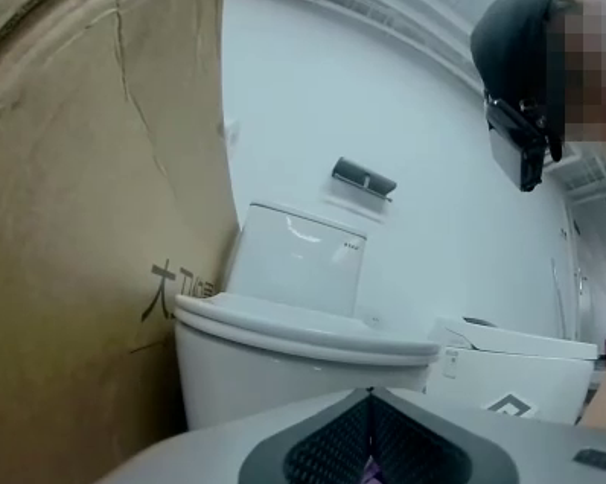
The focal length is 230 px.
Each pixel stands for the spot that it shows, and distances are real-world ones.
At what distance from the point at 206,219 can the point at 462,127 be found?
1.83m

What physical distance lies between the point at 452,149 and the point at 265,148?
115.9 cm

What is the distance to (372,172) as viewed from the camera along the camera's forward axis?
0.95 metres

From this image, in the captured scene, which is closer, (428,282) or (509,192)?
(428,282)

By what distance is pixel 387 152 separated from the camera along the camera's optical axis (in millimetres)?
1123

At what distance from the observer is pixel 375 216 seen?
3.286 ft

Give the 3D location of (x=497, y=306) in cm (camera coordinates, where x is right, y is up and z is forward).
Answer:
(115.7, -36.3, 102.8)

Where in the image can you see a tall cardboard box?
(37, 274)

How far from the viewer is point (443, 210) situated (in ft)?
3.64

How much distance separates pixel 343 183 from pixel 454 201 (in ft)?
2.29

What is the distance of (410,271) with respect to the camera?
3.157 ft

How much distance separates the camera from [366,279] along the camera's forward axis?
0.91 meters

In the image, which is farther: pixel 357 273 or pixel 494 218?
pixel 494 218

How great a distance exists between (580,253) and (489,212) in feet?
6.99

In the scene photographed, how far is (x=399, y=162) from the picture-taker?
1128 millimetres

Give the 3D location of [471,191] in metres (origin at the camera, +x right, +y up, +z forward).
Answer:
(1.036, 0.372, 1.218)

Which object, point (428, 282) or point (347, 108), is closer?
point (428, 282)

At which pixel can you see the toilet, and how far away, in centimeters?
(293,344), 14.6 centimeters

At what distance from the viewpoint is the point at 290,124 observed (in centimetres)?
104.8
